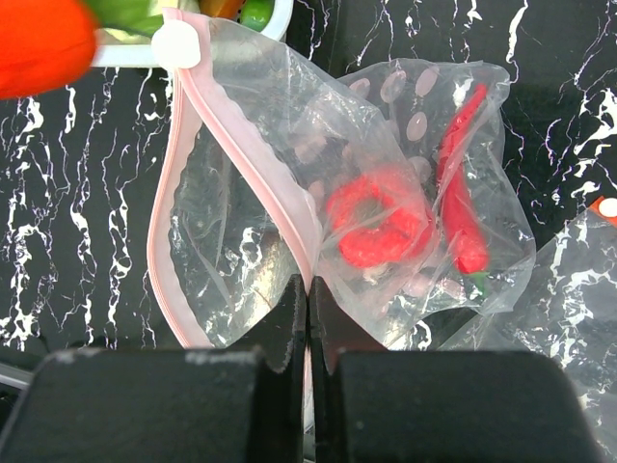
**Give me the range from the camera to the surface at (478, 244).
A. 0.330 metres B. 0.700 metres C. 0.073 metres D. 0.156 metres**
A.

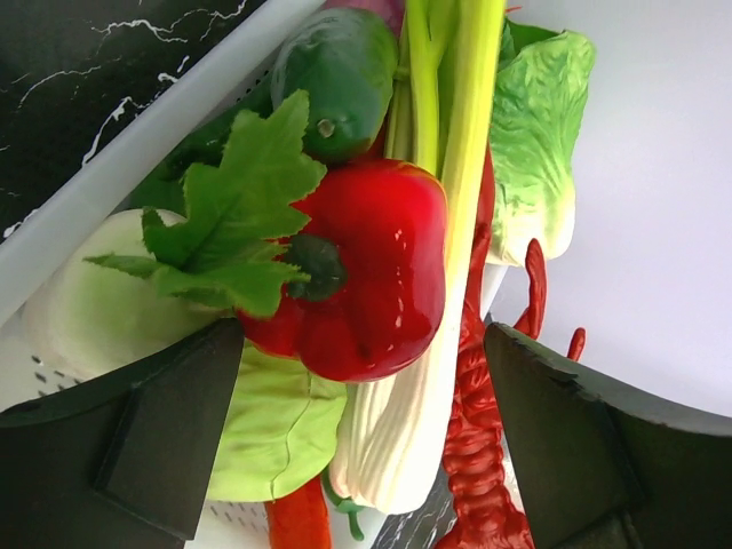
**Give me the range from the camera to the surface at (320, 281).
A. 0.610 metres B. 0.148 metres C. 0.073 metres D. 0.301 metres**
B.

